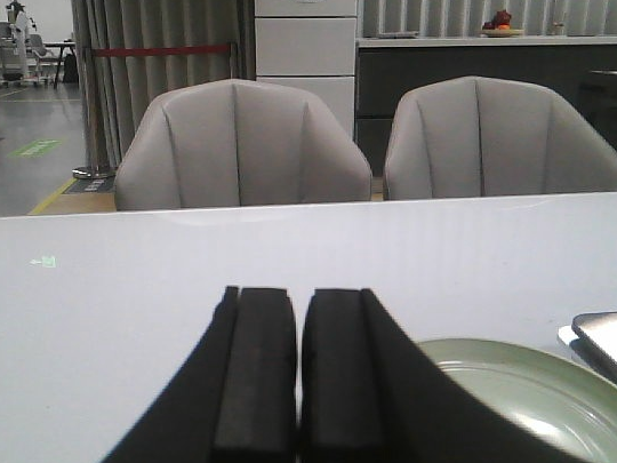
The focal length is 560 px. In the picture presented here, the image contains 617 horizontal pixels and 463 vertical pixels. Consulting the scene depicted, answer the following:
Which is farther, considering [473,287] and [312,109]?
[312,109]

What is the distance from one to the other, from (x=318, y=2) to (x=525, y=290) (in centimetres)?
278.3

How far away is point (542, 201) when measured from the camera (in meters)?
0.896

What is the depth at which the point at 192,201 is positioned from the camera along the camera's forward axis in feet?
3.644

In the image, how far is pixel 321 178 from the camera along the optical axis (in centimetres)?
111.2

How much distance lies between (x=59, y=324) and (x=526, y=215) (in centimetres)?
64.3

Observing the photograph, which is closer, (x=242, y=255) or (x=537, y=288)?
(x=537, y=288)

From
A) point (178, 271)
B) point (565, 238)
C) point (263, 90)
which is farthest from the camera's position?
point (263, 90)

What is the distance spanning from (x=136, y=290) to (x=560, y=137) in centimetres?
93.8

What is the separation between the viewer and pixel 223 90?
3.759ft

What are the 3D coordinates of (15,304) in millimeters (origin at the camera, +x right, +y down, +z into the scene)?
(-302, 75, 584)

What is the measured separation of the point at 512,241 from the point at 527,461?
28.22 inches

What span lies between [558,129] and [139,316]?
966 mm

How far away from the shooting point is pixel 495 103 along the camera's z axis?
1.218 metres

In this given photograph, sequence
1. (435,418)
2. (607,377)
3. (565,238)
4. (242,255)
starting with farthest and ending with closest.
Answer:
(565,238)
(242,255)
(607,377)
(435,418)

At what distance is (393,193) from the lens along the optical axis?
1.110 meters

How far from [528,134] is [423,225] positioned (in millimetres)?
541

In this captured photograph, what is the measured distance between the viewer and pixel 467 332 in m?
0.528

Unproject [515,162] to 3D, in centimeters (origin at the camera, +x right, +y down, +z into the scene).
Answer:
(44.5, -14.8, 120.8)

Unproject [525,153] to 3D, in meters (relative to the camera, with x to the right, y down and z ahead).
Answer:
(0.462, -0.167, 1.201)

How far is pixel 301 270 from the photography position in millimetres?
657

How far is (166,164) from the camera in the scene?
1065 mm

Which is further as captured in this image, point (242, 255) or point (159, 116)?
point (159, 116)
